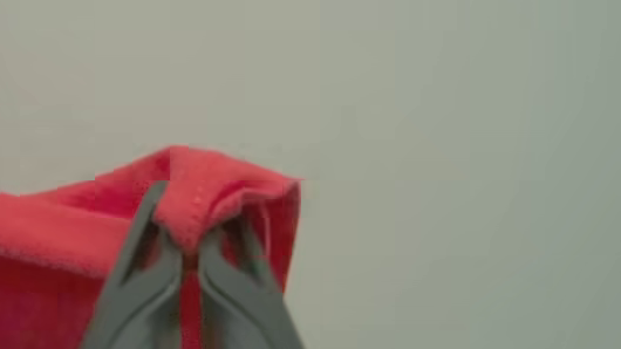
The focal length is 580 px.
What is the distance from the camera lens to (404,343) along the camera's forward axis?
48.5 cm

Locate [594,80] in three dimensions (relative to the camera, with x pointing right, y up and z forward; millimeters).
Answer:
(203, 70, 479)

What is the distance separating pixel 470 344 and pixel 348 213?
14.6 centimetres

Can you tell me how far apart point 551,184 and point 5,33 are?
0.42 meters

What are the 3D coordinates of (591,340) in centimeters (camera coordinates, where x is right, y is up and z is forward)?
(21.5, -13.0, 52.1)

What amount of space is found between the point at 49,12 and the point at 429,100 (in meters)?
0.28

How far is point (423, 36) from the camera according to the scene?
442 mm

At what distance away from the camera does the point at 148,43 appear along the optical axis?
39.8 centimetres

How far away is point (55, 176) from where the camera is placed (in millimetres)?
399

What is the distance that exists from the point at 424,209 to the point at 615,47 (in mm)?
181

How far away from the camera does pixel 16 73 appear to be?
1.247ft

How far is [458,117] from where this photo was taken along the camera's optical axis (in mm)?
460

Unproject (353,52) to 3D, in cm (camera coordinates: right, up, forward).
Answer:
(3.0, 8.8, 43.3)

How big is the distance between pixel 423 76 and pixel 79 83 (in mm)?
250

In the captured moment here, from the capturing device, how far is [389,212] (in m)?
0.46

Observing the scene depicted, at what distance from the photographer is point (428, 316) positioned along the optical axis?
48.5 cm

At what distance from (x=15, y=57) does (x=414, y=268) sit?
1.108 ft

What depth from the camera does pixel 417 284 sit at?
478 millimetres
